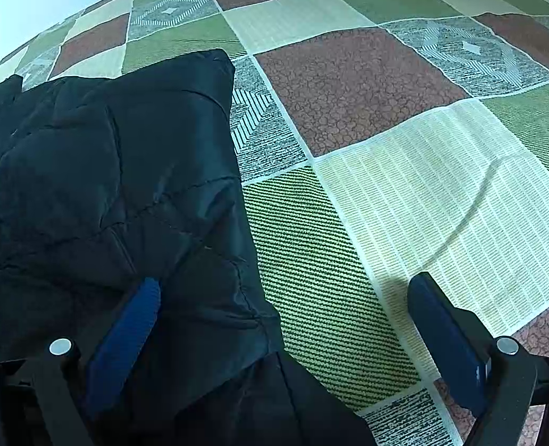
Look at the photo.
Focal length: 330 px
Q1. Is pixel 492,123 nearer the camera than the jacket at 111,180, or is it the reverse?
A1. The jacket at 111,180

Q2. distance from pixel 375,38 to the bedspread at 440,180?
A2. 12.6 centimetres

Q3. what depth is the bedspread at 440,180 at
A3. 12.1 centimetres

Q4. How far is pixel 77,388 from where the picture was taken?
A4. 5.8 centimetres

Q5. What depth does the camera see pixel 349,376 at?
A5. 9.1 centimetres

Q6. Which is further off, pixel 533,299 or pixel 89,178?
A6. Pixel 89,178

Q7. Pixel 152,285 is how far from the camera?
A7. 9.7 centimetres

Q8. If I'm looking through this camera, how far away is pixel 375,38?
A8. 18.6 centimetres

